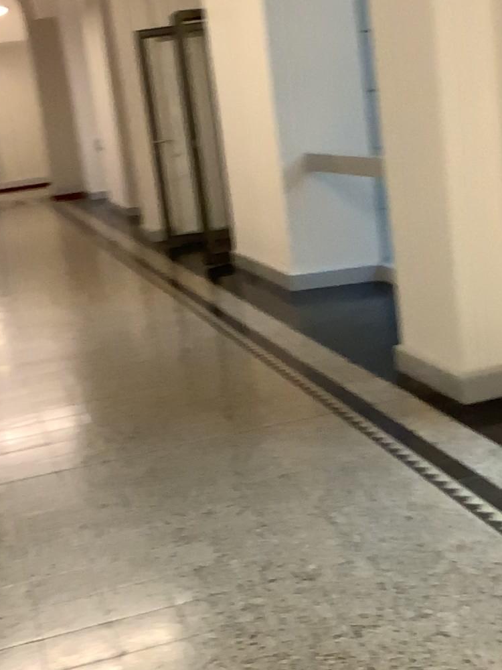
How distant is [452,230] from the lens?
4.56 m

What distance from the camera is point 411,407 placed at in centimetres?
470

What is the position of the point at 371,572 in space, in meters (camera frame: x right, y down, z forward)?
(0.36, 0.70, 3.21)

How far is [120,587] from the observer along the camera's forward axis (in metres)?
3.32

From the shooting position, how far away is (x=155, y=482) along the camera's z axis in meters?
4.17

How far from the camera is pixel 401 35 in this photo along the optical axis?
461 centimetres

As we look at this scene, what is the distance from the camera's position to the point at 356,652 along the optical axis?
2776 mm

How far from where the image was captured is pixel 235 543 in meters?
3.54

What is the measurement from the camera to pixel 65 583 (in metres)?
3.40

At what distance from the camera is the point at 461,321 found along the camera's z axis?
468 centimetres
